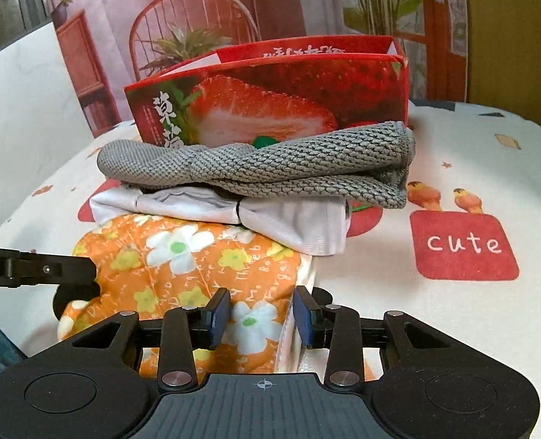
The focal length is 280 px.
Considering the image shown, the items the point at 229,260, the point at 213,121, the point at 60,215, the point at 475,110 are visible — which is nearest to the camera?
the point at 229,260

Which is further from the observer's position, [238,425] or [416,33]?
[416,33]

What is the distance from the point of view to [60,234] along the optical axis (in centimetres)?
30.9

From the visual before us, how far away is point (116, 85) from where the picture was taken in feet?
2.587

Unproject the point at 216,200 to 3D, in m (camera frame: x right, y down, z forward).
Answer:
(-0.037, -0.013, 0.194)

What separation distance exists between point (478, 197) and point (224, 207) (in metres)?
0.247

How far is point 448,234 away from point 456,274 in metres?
0.044

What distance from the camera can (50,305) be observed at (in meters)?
0.218

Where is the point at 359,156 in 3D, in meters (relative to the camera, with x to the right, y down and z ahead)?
(0.049, -0.035, 0.151)

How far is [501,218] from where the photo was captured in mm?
209

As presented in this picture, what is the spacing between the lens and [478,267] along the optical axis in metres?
0.178

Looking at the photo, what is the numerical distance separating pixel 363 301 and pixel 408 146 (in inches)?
4.07

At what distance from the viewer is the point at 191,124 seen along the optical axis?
0.293 meters

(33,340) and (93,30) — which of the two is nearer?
(33,340)

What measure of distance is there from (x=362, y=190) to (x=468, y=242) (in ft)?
0.414

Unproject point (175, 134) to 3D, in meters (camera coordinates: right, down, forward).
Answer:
(-0.109, -0.099, 0.312)

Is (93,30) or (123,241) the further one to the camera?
(93,30)

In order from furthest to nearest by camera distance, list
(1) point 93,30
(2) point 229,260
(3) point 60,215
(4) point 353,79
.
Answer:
(1) point 93,30 → (3) point 60,215 → (4) point 353,79 → (2) point 229,260

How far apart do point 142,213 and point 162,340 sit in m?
0.182

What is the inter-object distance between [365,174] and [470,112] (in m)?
0.449

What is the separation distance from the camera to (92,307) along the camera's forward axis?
163 millimetres

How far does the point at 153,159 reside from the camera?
0.773ft

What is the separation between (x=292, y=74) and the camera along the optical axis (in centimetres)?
21.9
